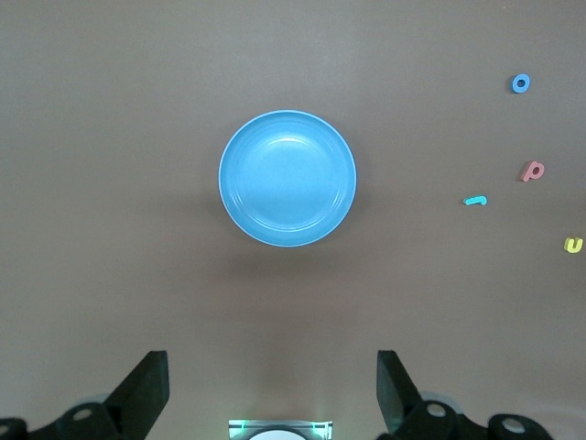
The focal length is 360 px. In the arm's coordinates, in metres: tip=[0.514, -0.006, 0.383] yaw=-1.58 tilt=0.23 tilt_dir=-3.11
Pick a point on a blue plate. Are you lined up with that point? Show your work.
Blue plate: pixel (287, 169)
Spot straight below the gripper: (285, 186)
Gap right in the image ≈ 0.005 m
Gap up in the image ≈ 0.025 m
Image right, in the arm's axes = (cos(yaw), sin(yaw)) = (cos(-1.58), sin(-1.58)) = (-0.009, -1.000)
Image up, in the arm's axes = (-sin(yaw), cos(yaw)) = (1.000, -0.009)
Move = gap right × image right + gap up × image up = 0.005 × (-0.009, -1.000) + 0.025 × (1.000, -0.009) = (0.025, -0.005) m
Target = tip + move = (0.514, -0.006) + (0.025, -0.005) = (0.539, -0.011) m
Length of the move = √(0.025² + (-0.005)²) = 0.025 m
Lined up (within 0.02 m)? 0.025 ≥ 0.02, so no
